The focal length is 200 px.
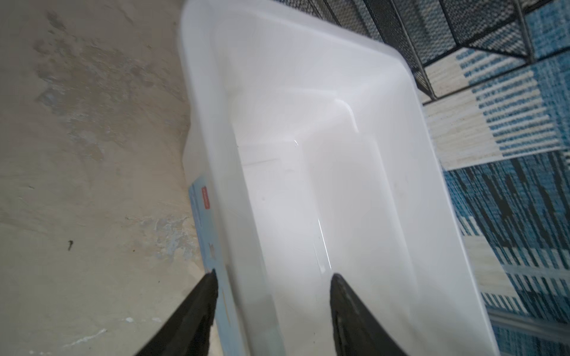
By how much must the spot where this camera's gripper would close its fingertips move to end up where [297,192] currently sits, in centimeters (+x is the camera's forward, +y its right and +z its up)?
(20.0, 3.6, 2.3)

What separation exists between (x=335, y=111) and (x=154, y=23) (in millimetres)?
247

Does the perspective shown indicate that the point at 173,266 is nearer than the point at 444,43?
Yes

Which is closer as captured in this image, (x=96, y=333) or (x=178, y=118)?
(x=96, y=333)

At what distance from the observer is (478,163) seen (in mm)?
385

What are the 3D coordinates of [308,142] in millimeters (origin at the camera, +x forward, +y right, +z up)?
(298, 52, 41)

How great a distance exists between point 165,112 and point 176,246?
0.469ft

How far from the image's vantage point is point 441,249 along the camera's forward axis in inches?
7.81

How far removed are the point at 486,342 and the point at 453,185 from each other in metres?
0.350

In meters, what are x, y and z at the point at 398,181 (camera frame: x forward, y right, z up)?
(0.219, 0.137, -0.010)

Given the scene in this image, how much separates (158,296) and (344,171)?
24.5cm

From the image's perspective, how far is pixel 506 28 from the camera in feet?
0.861

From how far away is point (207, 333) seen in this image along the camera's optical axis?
8.5 centimetres

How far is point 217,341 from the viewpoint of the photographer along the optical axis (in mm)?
211

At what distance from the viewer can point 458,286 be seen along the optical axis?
0.630ft

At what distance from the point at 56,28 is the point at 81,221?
0.180m

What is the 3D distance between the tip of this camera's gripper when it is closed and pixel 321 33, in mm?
154

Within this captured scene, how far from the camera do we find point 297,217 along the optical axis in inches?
11.26

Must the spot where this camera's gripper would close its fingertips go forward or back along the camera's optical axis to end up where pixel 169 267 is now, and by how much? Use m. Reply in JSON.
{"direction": "forward", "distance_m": 0.113}

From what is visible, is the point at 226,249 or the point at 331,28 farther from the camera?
the point at 331,28

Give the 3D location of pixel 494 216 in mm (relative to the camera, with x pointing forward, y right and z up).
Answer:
(437, 485, -91)

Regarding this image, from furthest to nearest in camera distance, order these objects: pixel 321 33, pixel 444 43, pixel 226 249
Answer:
pixel 444 43 → pixel 321 33 → pixel 226 249

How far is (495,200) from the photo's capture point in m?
0.414

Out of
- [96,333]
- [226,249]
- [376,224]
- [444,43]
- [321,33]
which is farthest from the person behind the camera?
[444,43]

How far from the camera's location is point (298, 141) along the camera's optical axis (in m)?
0.307

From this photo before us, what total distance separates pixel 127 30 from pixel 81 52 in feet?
0.181

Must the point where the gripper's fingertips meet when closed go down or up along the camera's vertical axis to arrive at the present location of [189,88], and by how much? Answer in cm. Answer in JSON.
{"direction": "up", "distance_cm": 8.6}
